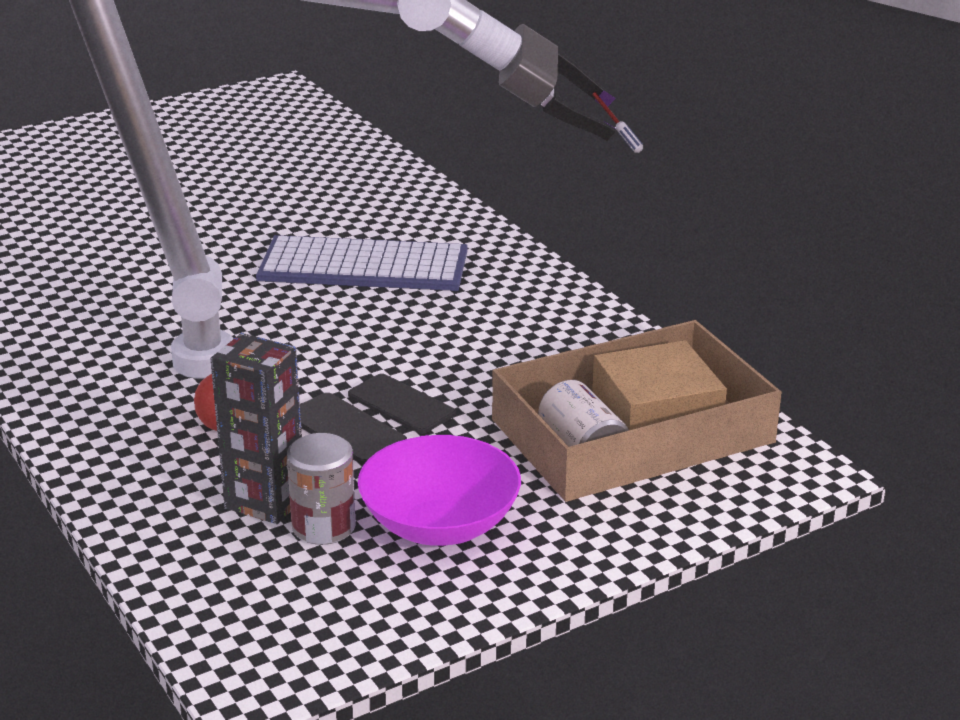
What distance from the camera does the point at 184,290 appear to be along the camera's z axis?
212.3 centimetres

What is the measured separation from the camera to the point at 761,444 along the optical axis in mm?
2051

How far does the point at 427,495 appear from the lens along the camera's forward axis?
6.398ft

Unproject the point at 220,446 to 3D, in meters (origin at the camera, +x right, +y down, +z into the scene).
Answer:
(-0.300, 0.100, 1.889)

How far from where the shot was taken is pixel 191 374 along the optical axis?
218.3 centimetres

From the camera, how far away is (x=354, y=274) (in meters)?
2.41

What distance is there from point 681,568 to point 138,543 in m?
0.62

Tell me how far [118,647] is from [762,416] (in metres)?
1.24

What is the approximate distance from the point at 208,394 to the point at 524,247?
0.67 meters

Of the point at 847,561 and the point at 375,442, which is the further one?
the point at 847,561

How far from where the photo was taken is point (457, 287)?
2.40 m

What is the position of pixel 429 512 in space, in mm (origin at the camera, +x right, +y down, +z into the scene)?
(-59, 179, 1924)

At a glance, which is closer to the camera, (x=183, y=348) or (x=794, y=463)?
(x=794, y=463)

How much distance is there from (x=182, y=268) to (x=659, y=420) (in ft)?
2.11

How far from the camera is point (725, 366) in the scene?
2.12 metres

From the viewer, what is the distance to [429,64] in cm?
503.4

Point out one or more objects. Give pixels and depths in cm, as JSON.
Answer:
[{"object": "box", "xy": [655, 383], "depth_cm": 203.5}, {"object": "phone", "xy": [347, 425], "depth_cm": 207.7}]

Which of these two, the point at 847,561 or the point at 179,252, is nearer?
the point at 179,252
